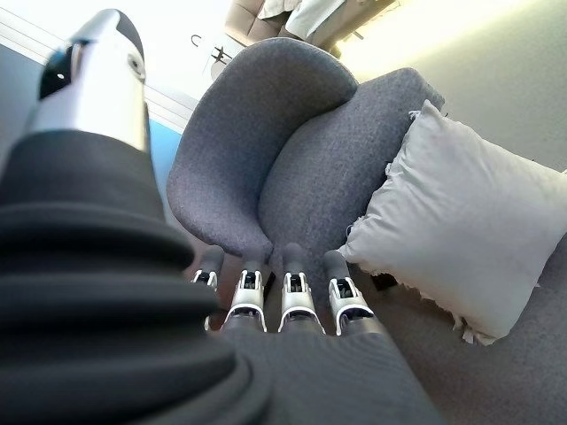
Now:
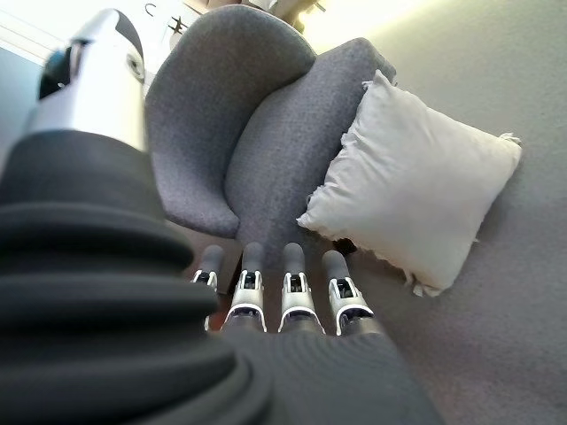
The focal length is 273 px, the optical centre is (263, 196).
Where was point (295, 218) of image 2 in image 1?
[334, 249]
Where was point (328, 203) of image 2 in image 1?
[370, 235]
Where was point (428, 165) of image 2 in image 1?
[486, 202]
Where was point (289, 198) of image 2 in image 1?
[327, 228]
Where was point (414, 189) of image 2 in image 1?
[469, 227]
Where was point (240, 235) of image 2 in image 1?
[273, 261]
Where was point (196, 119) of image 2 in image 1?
[234, 143]
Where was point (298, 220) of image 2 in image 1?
[337, 251]
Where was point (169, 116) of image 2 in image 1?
[209, 140]
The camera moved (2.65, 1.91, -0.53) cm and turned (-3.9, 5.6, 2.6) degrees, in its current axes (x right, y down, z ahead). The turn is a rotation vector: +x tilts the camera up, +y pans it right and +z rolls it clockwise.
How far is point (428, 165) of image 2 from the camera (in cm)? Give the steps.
Match in image 1: (486, 202)
Lens distortion: too large to triangulate
Depth ≈ 55.7 cm
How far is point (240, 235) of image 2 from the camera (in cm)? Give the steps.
Match in image 1: (273, 261)
Lens distortion: small
With the camera's turn undone = (273, 261) rotated by (3.9, -5.6, -2.6) degrees = (249, 242)
Shift in x = 249 - 240 = 9 px, too small to triangulate
Depth ≈ 76.8 cm
